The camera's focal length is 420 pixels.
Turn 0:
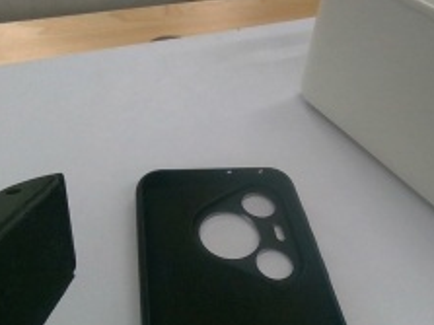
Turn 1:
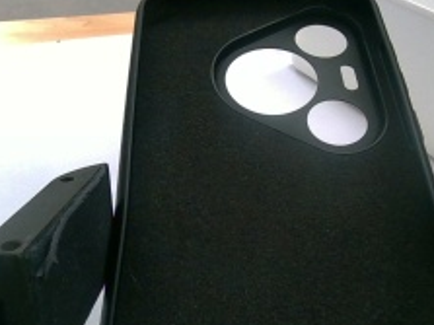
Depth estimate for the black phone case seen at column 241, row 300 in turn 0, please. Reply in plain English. Along the camera's viewing axis, the black phone case seen at column 241, row 300 in turn 0 is 0.172 meters out.
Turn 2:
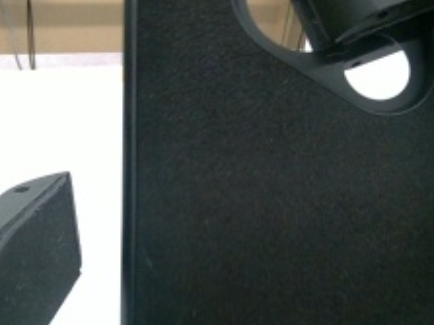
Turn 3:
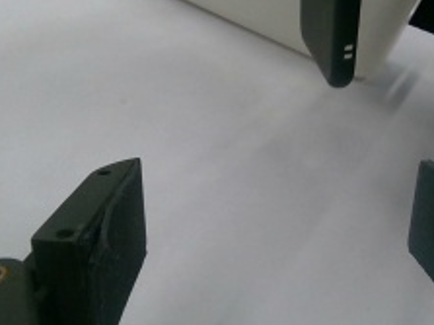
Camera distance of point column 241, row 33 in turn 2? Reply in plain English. The camera sees point column 241, row 33 in turn 2 at a depth of 0.094 meters.
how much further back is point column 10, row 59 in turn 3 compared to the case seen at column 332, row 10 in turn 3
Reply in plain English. The depth of point column 10, row 59 in turn 3 exceeds that of the case seen at column 332, row 10 in turn 3 by 0.098 meters.
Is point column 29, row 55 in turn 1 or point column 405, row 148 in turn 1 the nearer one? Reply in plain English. Of point column 29, row 55 in turn 1 and point column 405, row 148 in turn 1, the lower depth value goes to point column 405, row 148 in turn 1.
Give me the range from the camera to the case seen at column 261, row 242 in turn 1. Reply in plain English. The range from the camera to the case seen at column 261, row 242 in turn 1 is 0.095 meters.
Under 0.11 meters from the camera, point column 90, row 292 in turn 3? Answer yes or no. Yes.
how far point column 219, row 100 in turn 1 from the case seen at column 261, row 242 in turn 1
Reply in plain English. Measured point to point, point column 219, row 100 in turn 1 and the case seen at column 261, row 242 in turn 1 are 0.046 meters apart.
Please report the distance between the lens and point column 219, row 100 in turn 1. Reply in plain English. Looking through the camera, point column 219, row 100 in turn 1 is about 0.122 meters away.
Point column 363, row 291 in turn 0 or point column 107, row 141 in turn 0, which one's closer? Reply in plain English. Looking at point column 107, row 141 in turn 0 and point column 363, row 291 in turn 0, the camera sits closer to point column 363, row 291 in turn 0.
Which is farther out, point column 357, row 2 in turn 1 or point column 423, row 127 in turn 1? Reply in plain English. Between point column 357, row 2 in turn 1 and point column 423, row 127 in turn 1, the more distant from the lens is point column 423, row 127 in turn 1.
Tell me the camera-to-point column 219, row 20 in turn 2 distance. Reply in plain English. Point column 219, row 20 in turn 2 sits 0.093 meters from the camera.
